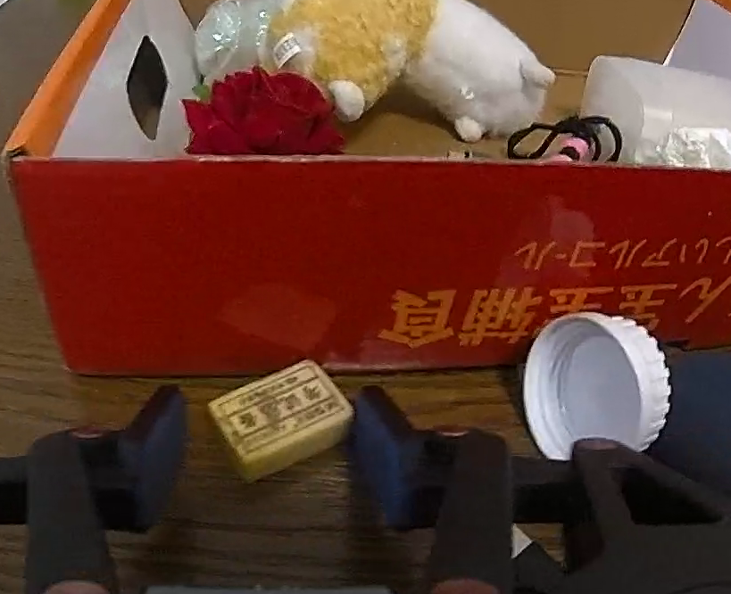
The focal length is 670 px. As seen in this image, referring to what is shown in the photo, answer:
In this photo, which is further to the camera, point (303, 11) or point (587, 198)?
point (303, 11)

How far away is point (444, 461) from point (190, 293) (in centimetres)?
8.2

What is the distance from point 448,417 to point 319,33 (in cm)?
14.7

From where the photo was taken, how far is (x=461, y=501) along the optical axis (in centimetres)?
8.5

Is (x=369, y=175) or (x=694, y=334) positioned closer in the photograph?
(x=369, y=175)

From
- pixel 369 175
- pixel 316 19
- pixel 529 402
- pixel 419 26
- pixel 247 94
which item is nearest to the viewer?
pixel 369 175

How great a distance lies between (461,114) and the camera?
29.1 centimetres

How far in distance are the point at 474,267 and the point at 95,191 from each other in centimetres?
9.0

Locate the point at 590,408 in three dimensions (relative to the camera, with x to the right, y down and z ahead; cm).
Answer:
(5.8, 2.9, 16.3)

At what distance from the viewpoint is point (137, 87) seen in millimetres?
221

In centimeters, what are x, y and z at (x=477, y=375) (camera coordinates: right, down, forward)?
(3.3, 2.3, 19.4)

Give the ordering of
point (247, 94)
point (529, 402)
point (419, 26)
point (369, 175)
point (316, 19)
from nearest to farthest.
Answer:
1. point (369, 175)
2. point (529, 402)
3. point (247, 94)
4. point (316, 19)
5. point (419, 26)

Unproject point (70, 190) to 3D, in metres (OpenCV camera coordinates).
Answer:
(-0.064, -0.023, 0.135)

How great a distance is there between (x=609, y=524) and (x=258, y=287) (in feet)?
0.343

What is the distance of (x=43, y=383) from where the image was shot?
0.177m

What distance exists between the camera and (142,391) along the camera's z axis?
0.588 ft

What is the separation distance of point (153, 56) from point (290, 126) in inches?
3.21

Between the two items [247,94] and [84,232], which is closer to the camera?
[84,232]

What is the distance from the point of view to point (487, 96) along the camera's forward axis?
28.2 centimetres

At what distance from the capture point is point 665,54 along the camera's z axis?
1.226 feet

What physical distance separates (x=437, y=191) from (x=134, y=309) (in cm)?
8.0

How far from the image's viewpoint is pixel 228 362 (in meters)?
0.178

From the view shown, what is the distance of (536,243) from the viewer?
15.9 centimetres
